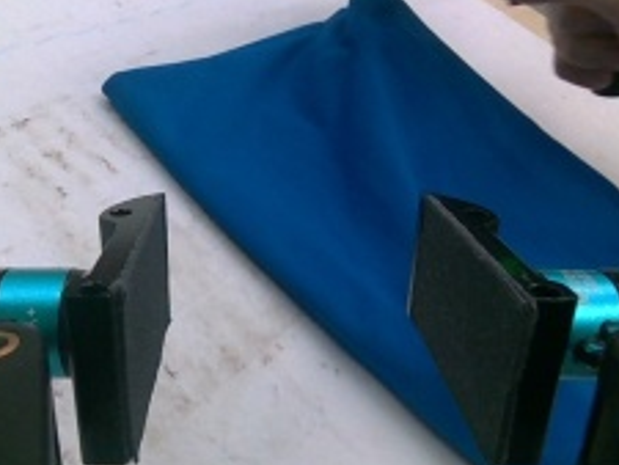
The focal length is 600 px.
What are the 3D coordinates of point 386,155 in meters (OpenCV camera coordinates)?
(0.033, -0.034, 0.268)

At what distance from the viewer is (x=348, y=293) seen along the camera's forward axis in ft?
0.694

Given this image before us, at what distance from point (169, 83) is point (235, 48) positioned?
0.060 metres

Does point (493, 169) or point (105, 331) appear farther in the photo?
point (493, 169)

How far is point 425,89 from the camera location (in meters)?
0.308

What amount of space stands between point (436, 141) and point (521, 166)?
0.045m

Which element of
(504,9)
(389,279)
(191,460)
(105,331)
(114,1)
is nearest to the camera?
(105,331)

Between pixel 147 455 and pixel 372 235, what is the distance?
4.77 inches

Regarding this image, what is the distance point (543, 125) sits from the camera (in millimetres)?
354

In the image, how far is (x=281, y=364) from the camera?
18.6cm

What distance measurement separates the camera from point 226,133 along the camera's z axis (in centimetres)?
24.2

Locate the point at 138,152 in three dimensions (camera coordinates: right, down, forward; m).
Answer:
(-0.065, -0.030, 0.222)

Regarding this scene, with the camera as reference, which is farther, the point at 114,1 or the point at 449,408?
the point at 114,1

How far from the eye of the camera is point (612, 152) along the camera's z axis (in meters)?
0.364

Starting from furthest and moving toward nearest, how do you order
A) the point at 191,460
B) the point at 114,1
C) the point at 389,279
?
the point at 114,1 → the point at 389,279 → the point at 191,460

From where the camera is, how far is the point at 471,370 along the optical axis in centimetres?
9.4

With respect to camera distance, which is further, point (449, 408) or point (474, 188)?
point (474, 188)

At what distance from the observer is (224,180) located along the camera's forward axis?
0.731 ft

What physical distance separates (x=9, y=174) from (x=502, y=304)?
0.169 metres

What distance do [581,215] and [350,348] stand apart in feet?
0.502

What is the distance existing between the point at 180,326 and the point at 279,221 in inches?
2.32

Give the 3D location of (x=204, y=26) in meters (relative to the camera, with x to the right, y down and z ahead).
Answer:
(-0.053, -0.103, 0.296)

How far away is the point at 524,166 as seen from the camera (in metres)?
0.303
